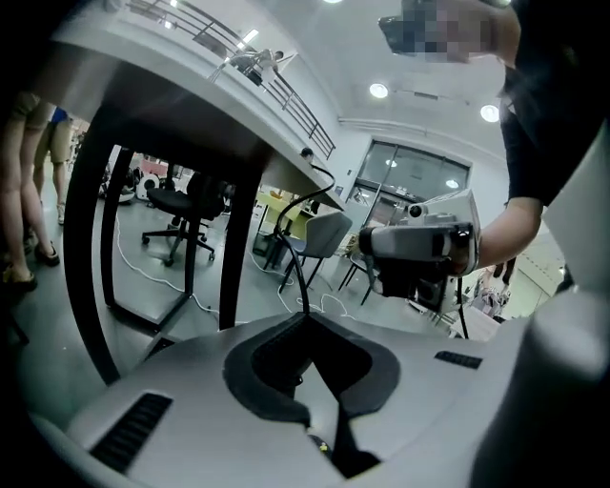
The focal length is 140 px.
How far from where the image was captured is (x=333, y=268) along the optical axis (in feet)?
8.403

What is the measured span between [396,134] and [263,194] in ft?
16.290

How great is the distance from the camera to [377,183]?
4.190m

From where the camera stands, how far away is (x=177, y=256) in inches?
36.84

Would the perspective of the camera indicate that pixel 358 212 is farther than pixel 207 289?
Yes

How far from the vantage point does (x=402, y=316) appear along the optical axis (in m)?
1.719

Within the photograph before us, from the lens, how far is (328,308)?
1.260 meters

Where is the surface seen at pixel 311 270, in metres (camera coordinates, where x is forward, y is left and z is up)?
(1.993, -0.087, -0.375)

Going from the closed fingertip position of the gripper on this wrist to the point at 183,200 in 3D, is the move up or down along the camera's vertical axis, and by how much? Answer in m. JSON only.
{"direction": "up", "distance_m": 0.391}

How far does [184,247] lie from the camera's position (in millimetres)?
1093

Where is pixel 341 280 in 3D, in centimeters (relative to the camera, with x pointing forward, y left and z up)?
(215.6, -57.0, -57.8)

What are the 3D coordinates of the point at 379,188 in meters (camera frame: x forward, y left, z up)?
(4.105, -2.378, 1.765)

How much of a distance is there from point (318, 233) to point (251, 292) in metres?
0.678

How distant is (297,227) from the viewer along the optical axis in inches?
75.50

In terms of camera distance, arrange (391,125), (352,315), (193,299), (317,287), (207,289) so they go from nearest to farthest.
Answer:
(193,299) → (207,289) → (352,315) → (317,287) → (391,125)

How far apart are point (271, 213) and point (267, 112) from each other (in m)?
2.369

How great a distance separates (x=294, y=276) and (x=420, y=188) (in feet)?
15.020

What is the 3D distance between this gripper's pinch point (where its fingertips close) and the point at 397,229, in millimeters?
93

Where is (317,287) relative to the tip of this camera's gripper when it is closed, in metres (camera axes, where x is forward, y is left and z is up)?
(1.494, -0.140, -0.450)

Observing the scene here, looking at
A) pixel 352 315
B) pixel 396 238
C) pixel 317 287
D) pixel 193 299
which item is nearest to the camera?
pixel 396 238

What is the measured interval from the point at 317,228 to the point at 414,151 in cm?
530.3

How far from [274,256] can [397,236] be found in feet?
5.181

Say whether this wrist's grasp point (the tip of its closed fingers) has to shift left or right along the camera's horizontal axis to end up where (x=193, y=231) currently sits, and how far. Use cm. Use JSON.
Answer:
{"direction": "left", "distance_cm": 49.9}

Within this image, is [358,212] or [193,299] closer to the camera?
[193,299]

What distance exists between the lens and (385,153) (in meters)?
4.142

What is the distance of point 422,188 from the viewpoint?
347.7cm

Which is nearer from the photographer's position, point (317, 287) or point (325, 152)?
point (317, 287)
